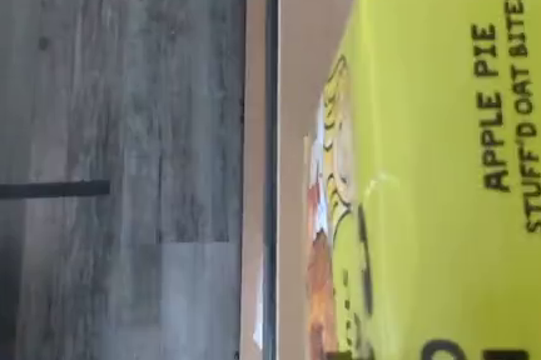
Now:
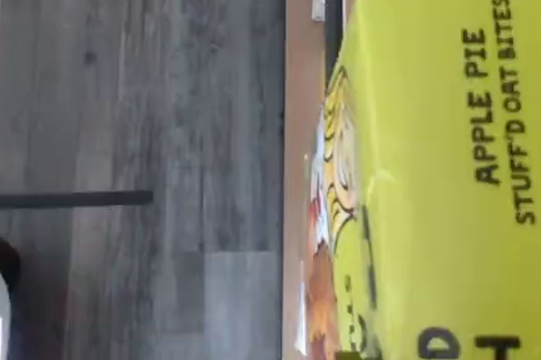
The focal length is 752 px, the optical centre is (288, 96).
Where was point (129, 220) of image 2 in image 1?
[84, 211]
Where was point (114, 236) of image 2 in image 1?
[69, 228]
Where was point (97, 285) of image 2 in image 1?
[51, 278]
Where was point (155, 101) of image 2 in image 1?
[113, 89]
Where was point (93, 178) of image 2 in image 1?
[47, 168]
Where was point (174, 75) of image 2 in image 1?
[132, 62]
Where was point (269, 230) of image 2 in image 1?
[229, 221]
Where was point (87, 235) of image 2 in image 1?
[40, 226]
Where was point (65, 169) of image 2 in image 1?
[18, 158]
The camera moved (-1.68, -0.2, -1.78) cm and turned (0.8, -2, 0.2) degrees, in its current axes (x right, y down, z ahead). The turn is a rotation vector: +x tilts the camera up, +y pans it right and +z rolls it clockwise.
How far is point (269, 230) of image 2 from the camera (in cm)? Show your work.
In image 1: (229, 221)
Lens distortion: small
Without the rotation = (229, 221) rotated by (-0.8, 2, -0.2) degrees = (256, 232)
Disparity in x = 256 - 269 = -13 px
Pixels from centre = 256 - 288 = -32 px
Depth = (focal length * move right - pixels from centre * move ahead) / disparity = (752 * (-1.68) - (-32) * (-1.78)) / (-13) = (-1263.36 - 56.96) / (-13) = -1320.32 / (-13) = 101.6 cm
